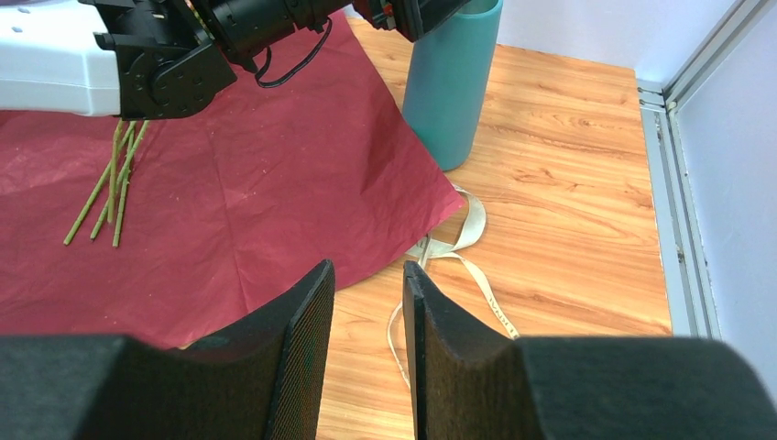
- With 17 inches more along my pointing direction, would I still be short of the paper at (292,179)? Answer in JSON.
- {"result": false}
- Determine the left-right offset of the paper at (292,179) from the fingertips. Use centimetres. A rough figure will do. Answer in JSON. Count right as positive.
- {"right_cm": -11}
